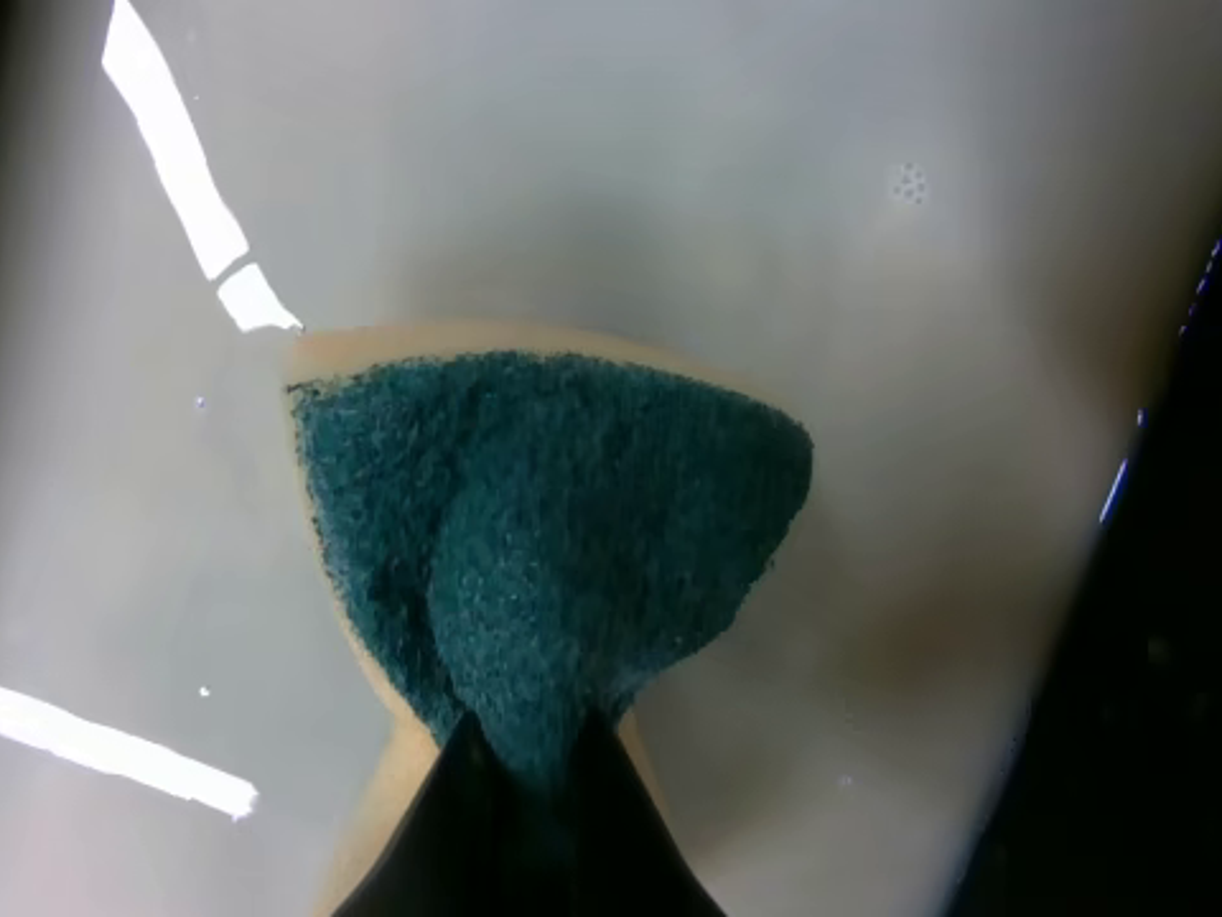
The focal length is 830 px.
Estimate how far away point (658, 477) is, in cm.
10.1
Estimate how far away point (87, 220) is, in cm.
11.4
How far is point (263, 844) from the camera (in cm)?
12.8
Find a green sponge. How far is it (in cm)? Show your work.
Position in the image: (556, 495)
Endpoints: (406, 359), (687, 655)
Size in pixels = √((687 − 406)² + (655 − 359)²) = 408 px
Physical size ≈ 5.0 cm
Distance = focal length × physical size / size in pixels = 830 × 5.0 / 408 = 10.2 cm
